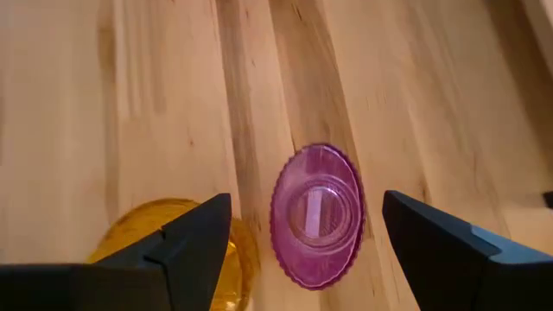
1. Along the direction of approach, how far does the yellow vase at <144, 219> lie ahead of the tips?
1.3 cm
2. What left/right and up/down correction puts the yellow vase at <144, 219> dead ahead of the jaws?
Left 7.3 cm / down 1.6 cm
